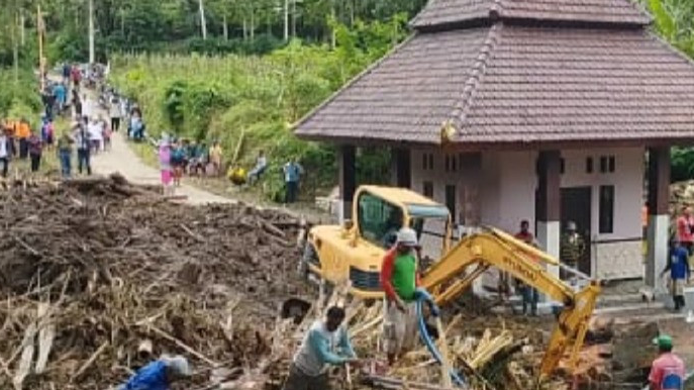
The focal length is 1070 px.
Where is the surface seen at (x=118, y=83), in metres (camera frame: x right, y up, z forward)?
(-10.92, 5.34, 50.89)

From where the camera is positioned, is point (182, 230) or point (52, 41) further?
point (52, 41)

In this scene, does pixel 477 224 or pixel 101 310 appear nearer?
pixel 101 310

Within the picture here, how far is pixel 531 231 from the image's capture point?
64.2ft

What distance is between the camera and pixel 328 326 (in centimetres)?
1000

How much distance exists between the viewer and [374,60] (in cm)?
3412

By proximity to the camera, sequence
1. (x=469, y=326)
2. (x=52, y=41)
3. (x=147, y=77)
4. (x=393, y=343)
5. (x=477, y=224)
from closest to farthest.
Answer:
(x=393, y=343) < (x=469, y=326) < (x=477, y=224) < (x=147, y=77) < (x=52, y=41)

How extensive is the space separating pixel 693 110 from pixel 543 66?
3.02 metres

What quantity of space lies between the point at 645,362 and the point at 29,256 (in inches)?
361

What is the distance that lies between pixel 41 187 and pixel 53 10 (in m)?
42.7

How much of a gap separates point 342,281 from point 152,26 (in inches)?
2013

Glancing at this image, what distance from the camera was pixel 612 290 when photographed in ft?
66.9

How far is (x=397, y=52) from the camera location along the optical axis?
74.8 ft

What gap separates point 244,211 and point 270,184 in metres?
8.42

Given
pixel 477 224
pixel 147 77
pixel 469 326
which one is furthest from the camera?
pixel 147 77

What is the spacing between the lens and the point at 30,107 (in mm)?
44451

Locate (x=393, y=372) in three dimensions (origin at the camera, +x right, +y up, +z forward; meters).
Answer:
(0.52, -1.98, 11.91)

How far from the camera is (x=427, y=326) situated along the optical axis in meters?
14.1

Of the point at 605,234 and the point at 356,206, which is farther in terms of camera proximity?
the point at 605,234

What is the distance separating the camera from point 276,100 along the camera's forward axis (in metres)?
37.0

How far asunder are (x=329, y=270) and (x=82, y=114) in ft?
86.0

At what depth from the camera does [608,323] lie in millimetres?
16642

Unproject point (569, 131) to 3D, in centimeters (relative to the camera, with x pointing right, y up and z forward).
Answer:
(382, 108, 1834)
